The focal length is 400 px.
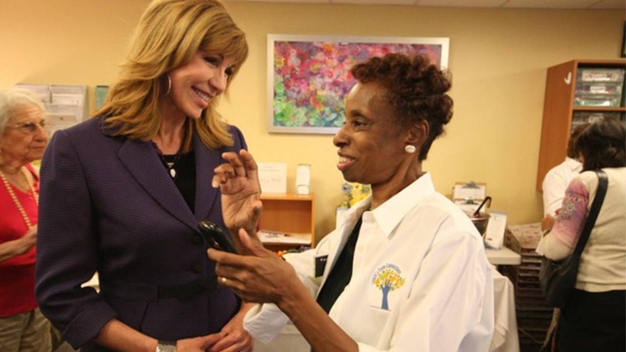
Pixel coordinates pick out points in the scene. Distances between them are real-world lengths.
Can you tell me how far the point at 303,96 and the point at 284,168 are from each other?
624mm

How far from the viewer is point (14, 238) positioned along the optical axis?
155cm

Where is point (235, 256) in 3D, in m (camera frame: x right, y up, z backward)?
(-0.14, -0.14, -0.70)

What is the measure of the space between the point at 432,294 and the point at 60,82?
3723 millimetres

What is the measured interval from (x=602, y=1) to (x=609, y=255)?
2300mm

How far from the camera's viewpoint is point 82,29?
3.35 meters

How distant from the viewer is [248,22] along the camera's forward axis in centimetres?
333

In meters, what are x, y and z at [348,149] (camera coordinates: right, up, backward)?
(0.08, 0.06, -0.96)

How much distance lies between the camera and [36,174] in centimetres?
177

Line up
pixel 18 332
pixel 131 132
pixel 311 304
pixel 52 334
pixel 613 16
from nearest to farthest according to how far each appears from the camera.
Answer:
pixel 311 304 < pixel 131 132 < pixel 18 332 < pixel 52 334 < pixel 613 16

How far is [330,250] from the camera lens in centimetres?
110

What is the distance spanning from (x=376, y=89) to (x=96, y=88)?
3.22 metres

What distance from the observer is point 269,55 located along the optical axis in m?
3.30

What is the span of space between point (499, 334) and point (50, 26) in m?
4.02

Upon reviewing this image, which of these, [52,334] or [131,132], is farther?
[52,334]

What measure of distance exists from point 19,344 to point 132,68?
1363mm

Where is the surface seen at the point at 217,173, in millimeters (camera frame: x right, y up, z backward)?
(-212, 5, -895)

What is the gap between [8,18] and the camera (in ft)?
10.9

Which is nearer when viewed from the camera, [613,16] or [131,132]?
[131,132]

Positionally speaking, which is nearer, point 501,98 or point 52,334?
point 52,334

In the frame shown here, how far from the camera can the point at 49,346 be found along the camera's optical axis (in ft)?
5.98

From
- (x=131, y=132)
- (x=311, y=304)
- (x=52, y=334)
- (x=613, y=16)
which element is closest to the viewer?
(x=311, y=304)

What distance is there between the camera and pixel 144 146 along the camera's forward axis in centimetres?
105
